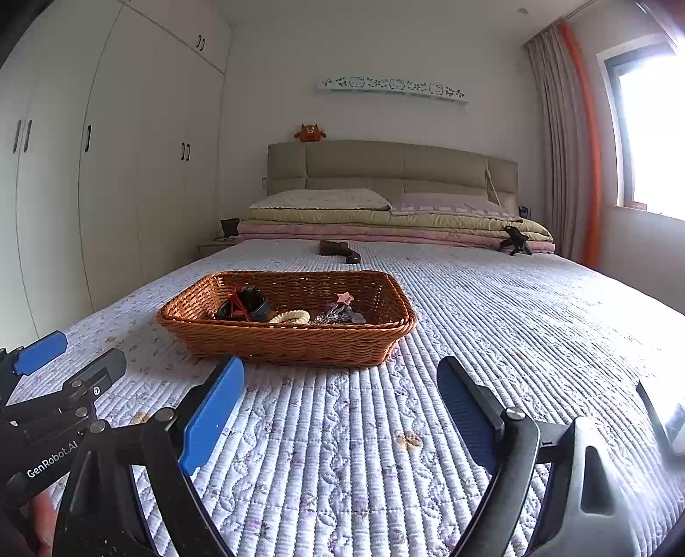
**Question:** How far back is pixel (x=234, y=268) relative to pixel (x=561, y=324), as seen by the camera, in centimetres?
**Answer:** 32.8 cm

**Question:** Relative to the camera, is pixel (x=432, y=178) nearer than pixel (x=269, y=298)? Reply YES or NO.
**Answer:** NO

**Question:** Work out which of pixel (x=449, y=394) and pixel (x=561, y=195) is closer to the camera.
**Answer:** pixel (x=449, y=394)

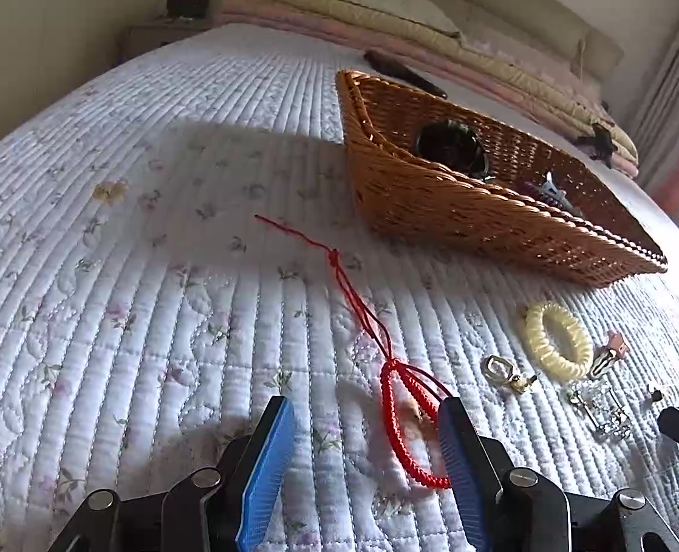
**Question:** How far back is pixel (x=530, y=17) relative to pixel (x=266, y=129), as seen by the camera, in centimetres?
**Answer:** 103.3 cm

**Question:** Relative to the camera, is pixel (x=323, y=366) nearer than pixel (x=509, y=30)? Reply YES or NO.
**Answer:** YES

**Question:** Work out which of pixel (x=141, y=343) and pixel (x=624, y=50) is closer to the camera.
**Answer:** pixel (x=141, y=343)

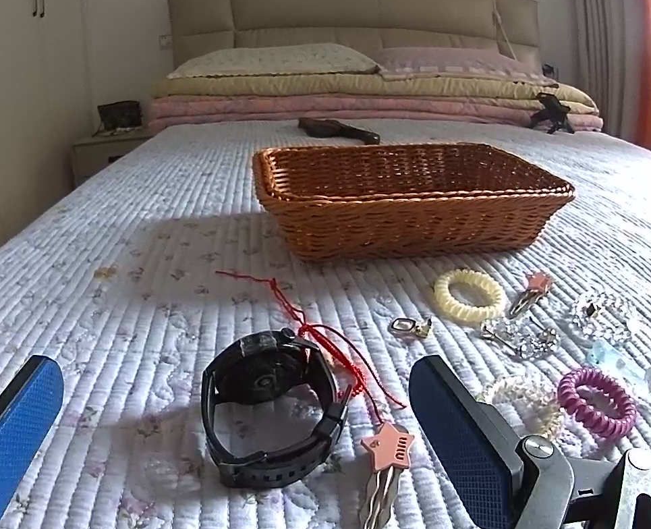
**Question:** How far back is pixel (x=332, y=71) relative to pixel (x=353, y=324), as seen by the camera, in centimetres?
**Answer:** 99.4 cm

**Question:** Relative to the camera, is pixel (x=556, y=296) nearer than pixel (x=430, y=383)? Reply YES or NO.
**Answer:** NO

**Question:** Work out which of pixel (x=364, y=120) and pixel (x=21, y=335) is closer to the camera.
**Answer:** pixel (x=21, y=335)

